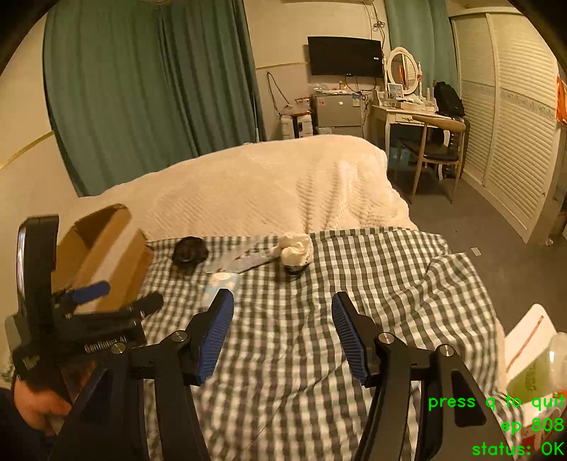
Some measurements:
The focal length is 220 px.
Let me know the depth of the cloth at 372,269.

329 mm

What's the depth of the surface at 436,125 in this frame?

1080 mm

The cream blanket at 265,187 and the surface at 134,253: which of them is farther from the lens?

The cream blanket at 265,187

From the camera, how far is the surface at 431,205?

1492 mm

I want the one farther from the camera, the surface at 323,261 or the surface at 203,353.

The surface at 323,261

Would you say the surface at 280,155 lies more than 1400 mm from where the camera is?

Nope

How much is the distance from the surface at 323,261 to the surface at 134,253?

361 mm

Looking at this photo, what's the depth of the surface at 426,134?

1160 mm

